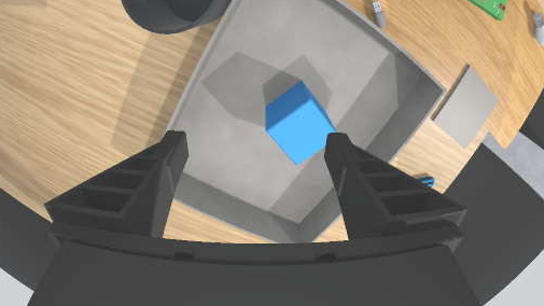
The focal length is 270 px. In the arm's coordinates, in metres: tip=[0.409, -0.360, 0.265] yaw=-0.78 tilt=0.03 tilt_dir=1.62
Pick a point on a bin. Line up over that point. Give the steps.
Bin: pixel (267, 66)
Where the gripper would land: (260, 64)
Error right in the picture ≈ 0.008 m
Error up in the picture ≈ -0.001 m
Picture right, in the arm's axes = (cos(yaw), sin(yaw)) = (cos(-0.78), sin(-0.78)) = (0.711, -0.703)
Picture up, in the arm's axes = (-sin(yaw), cos(yaw)) = (0.703, 0.711)
Move = error right · picture right + error up · picture up = 0.008 · (0.711, -0.703) + (-0.001) · (0.703, 0.711) = (0.005, -0.006) m
Target = tip + move = (0.409, -0.360) + (0.005, -0.006) = (0.414, -0.366) m
Distance to move = √(0.005² + (-0.006)²) = 0.008 m
Lined up before the move (within 0.02 m)? 0.008 < 0.02, so yes
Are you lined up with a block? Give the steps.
Block: pixel (297, 123)
Where the gripper would land: (260, 64)
Error right in the picture ≈ 0.035 m
Error up in the picture ≈ -0.038 m
Picture right, in the arm's axes = (cos(yaw), sin(yaw)) = (cos(-0.78), sin(-0.78)) = (0.711, -0.703)
Picture up, in the arm's axes = (-sin(yaw), cos(yaw)) = (0.703, 0.711)
Move = error right · picture right + error up · picture up = 0.035 · (0.711, -0.703) + (-0.038) · (0.703, 0.711) = (-0.002, -0.052) m
Target = tip + move = (0.409, -0.360) + (-0.002, -0.052) = (0.407, -0.412) m
Distance to move = √((-0.002)² + (-0.052)²) = 0.052 m
Lined up (within 0.02 m)? 0.052 ≥ 0.02, so no
